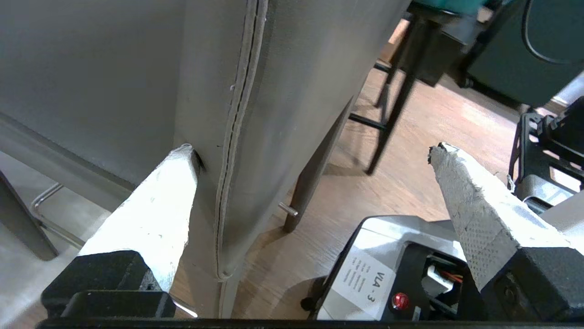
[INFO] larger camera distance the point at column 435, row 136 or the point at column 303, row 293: the point at column 435, row 136
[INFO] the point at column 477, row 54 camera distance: 1231 mm
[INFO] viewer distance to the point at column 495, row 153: 1218 mm
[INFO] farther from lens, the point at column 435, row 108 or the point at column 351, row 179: the point at column 435, row 108
